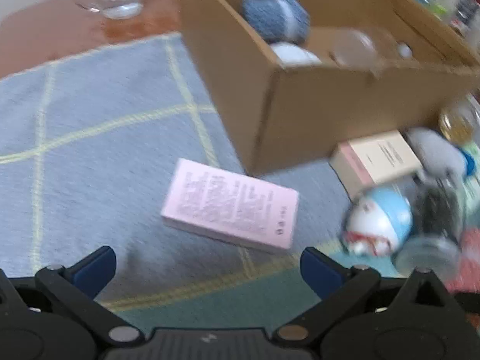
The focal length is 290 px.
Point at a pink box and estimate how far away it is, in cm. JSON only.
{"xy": [231, 210], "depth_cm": 16.7}
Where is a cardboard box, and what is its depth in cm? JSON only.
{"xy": [347, 104], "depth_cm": 16.0}
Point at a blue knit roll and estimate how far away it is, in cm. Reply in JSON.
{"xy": [275, 17], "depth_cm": 28.3}
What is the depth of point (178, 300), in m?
0.170
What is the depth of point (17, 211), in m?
0.196
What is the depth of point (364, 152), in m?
0.204
